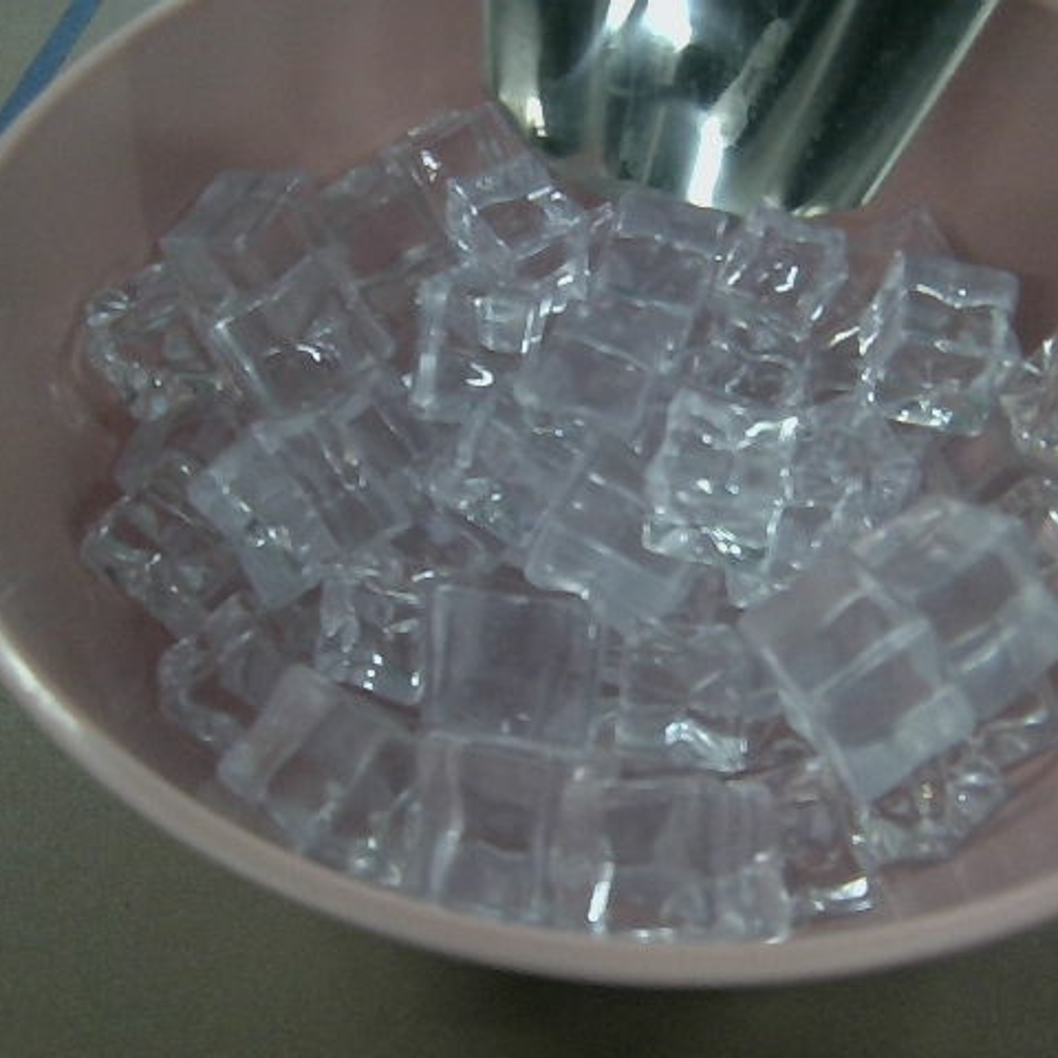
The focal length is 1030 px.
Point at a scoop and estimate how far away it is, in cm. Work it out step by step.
Pixel: (730, 104)
Edges: (505, 106), (931, 106)
Size in the image = 931 − 505 = 426 px
True size ≈ 7.9 cm
Depth = focal length × true size / size in the image = 1030 × 7.9 / 426 = 19.1 cm
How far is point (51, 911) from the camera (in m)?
0.190
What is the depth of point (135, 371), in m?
0.180
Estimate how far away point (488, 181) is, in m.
0.207
